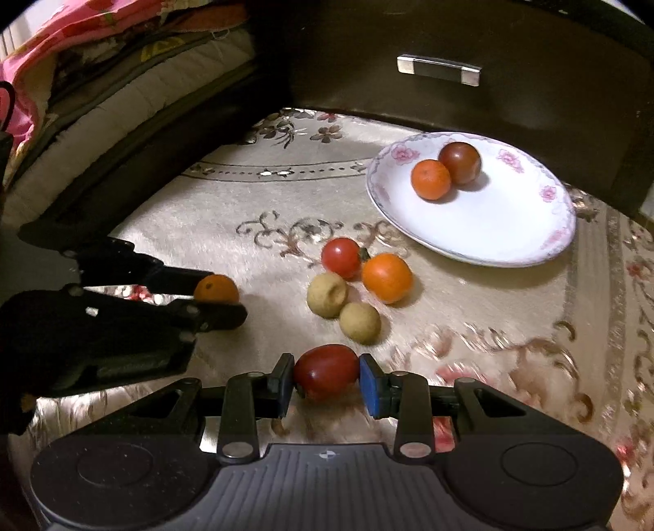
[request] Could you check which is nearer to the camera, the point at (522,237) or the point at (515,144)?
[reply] the point at (522,237)
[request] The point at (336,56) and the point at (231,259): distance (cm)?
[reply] 28.6 cm
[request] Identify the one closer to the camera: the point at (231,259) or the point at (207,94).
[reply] the point at (231,259)
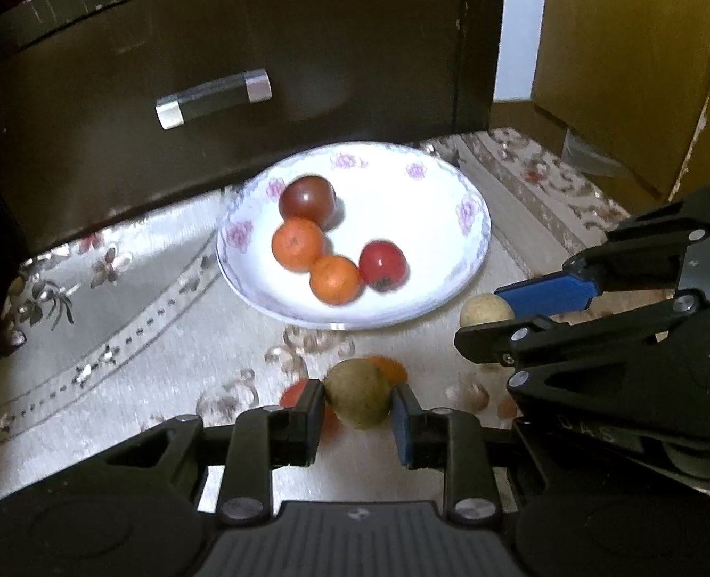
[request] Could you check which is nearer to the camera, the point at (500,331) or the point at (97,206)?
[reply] the point at (500,331)
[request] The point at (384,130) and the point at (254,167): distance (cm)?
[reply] 12.6 cm
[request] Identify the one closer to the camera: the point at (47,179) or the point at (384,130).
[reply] the point at (47,179)
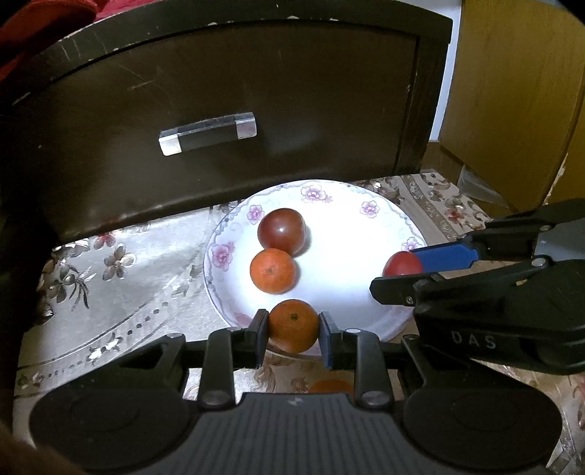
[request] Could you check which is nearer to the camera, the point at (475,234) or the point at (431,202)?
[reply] the point at (475,234)
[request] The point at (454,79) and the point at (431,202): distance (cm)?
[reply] 67.1 cm
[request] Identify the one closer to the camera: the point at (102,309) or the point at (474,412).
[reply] the point at (474,412)
